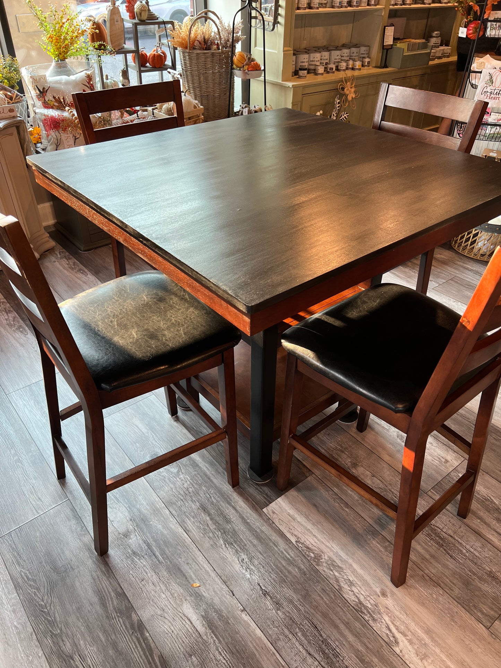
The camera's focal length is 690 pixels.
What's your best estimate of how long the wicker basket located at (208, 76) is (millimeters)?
597 mm

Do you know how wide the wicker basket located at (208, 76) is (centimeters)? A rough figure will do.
29 cm

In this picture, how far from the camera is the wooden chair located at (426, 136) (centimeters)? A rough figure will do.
284 cm

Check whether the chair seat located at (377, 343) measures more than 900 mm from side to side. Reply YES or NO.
NO

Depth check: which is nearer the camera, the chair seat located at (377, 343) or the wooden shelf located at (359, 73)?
the chair seat

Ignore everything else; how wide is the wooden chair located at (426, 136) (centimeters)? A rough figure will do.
42 cm

